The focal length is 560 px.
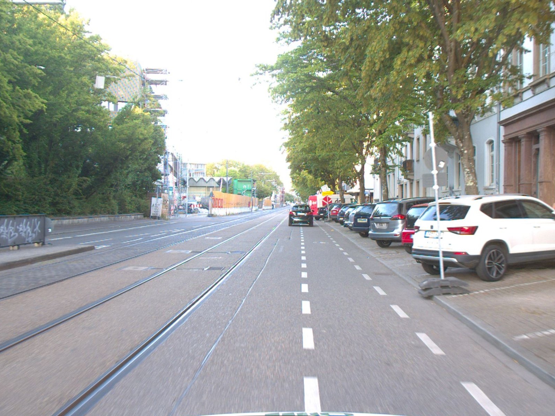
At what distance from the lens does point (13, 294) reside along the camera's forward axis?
8.88 m

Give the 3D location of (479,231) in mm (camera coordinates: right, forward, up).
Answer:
(3882, 10746, -424)

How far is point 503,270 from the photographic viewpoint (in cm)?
1085

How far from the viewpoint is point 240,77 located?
64.7ft

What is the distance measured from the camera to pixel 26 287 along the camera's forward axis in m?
9.71

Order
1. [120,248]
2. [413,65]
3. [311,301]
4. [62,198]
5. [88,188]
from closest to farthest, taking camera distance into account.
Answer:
[311,301], [413,65], [120,248], [62,198], [88,188]

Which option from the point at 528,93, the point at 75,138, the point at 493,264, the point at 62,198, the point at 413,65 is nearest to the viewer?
the point at 493,264

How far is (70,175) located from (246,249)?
27.8 metres

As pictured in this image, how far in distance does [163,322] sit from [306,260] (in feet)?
27.3

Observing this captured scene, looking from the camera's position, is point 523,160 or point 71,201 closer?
point 523,160

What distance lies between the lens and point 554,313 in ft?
24.5

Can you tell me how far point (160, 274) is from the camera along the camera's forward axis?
11.5 metres

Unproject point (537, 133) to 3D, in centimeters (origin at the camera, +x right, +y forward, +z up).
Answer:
(1020, 2196, 278)

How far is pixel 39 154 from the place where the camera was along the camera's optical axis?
36215 mm

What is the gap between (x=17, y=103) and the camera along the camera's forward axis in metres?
25.1

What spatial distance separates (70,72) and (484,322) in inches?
1338

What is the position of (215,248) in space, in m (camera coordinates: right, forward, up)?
(-2.00, 18.20, -1.24)

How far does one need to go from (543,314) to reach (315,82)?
25.0 meters

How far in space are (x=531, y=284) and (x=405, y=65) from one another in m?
5.69

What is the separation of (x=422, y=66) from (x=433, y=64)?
343 millimetres

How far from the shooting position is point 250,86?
30.1 meters

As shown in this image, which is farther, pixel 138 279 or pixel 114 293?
pixel 138 279
